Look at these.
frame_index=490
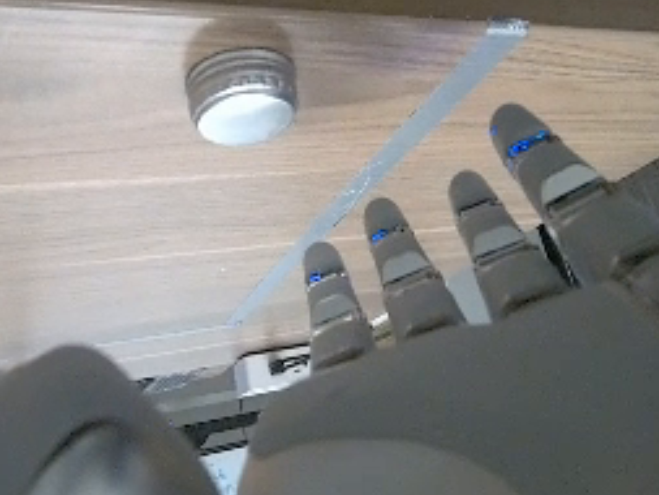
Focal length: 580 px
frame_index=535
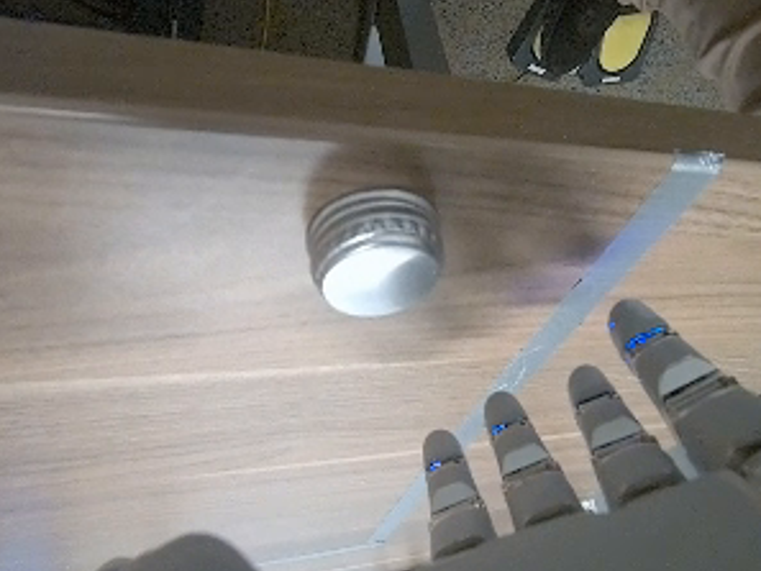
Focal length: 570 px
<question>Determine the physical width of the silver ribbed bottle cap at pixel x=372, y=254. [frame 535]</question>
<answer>36 millimetres</answer>
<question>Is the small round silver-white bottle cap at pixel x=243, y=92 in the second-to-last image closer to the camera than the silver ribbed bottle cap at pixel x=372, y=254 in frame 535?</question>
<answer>No</answer>
